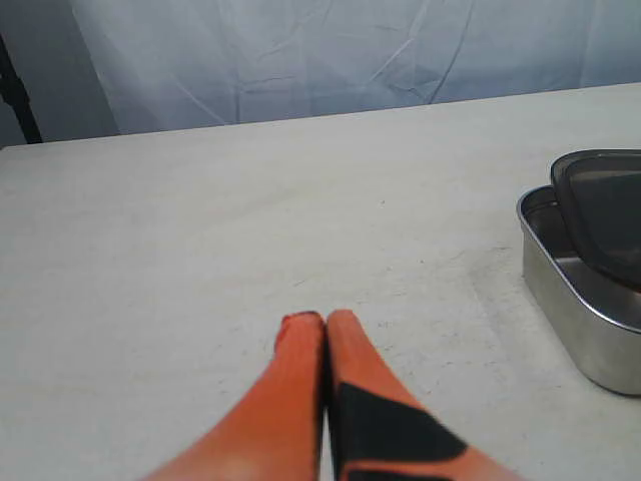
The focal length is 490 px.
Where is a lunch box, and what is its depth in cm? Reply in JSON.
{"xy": [576, 301], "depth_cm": 27.2}
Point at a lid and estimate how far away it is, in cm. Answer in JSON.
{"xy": [607, 206], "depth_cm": 31.9}
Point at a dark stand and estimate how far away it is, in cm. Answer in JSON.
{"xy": [15, 95], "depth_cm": 67.7}
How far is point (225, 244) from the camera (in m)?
0.442
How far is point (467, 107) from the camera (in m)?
0.641
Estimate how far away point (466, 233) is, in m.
0.423
